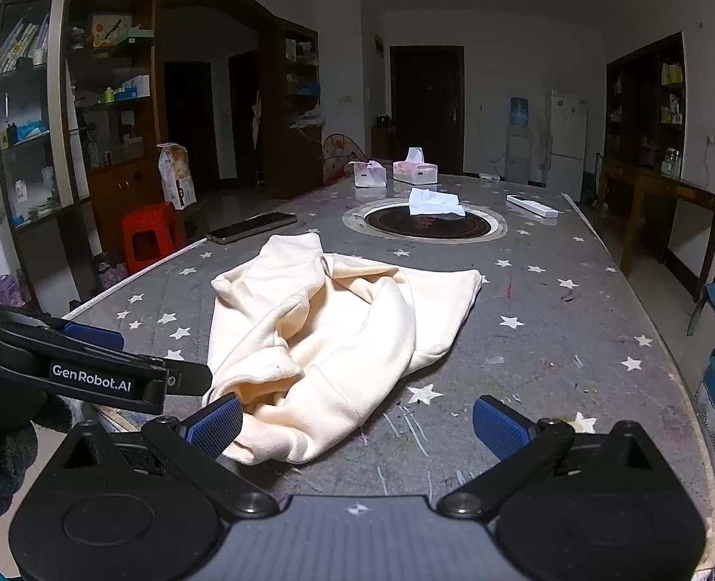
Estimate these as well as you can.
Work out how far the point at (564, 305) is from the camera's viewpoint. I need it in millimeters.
~356 millimeters

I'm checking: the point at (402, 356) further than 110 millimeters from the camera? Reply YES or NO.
YES

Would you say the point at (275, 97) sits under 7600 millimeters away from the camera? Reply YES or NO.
YES

